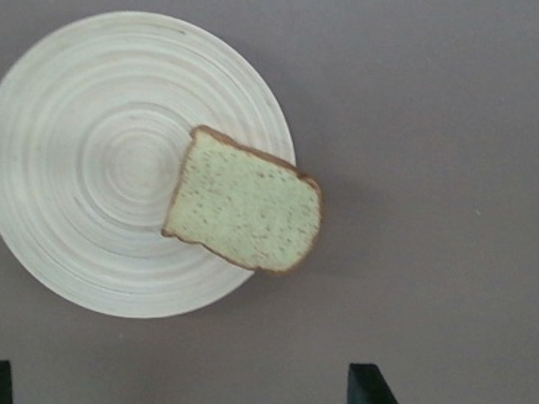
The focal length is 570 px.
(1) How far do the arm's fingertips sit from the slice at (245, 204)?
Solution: Roughly 0.367 m.
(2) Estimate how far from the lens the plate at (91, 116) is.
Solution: Roughly 0.550 m.
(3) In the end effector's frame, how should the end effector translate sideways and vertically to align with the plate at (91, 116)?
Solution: Left: 0.113 m; up: 0.070 m.
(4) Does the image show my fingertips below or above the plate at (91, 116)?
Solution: Below.
